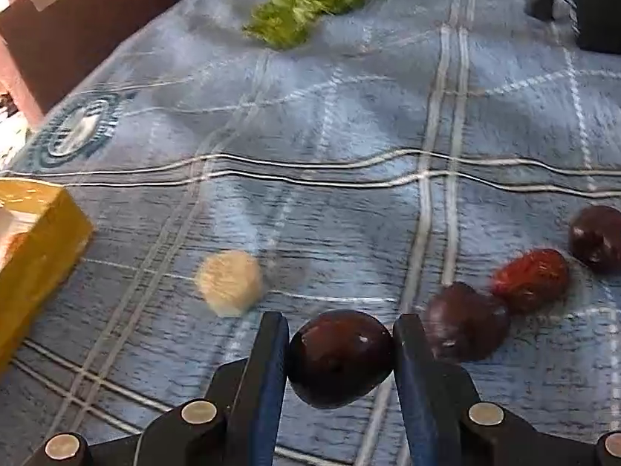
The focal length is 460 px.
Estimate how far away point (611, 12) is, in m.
0.236
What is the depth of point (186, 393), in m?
0.177
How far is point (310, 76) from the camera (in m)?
0.317
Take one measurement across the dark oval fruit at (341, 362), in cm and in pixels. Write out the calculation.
Real size ≈ 2.4 cm
Opposite edges: (316, 316), (361, 397)
Size in the image = √((361 - 316)² + (397 - 316)²) = 93 px
